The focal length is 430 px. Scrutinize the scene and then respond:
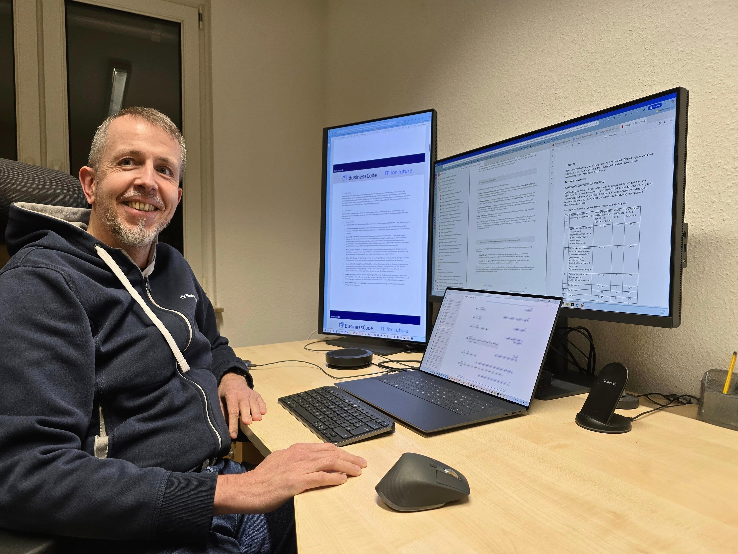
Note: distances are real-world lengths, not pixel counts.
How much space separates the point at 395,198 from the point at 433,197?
14cm

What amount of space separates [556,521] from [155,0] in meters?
2.66

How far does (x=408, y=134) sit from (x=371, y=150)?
0.14 m

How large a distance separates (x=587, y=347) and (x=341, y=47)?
2014 millimetres

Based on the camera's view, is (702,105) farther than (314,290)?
No

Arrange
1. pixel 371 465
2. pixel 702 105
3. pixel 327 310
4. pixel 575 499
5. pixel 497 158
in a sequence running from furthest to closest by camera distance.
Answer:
1. pixel 327 310
2. pixel 497 158
3. pixel 702 105
4. pixel 371 465
5. pixel 575 499

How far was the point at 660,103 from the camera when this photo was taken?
0.81m

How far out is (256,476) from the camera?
2.06 feet

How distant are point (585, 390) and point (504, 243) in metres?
0.40

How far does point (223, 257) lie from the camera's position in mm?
2262

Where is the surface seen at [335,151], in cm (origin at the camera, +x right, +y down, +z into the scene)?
(-13, -46, 159)

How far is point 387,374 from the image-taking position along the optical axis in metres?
1.08

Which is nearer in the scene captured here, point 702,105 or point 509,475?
point 509,475

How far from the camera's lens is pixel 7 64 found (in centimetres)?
189

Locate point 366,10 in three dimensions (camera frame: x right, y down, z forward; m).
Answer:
(-0.01, -1.31, 2.12)

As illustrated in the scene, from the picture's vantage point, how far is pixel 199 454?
796mm

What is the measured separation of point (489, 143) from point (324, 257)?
701mm

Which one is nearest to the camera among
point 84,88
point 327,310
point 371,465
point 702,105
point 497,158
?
point 371,465

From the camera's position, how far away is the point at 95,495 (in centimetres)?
57

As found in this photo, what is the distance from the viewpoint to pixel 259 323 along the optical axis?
7.81ft

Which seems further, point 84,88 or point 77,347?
point 84,88

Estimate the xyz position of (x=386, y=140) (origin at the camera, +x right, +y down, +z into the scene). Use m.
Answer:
(0.06, -0.47, 1.49)

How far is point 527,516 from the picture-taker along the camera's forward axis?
482 mm
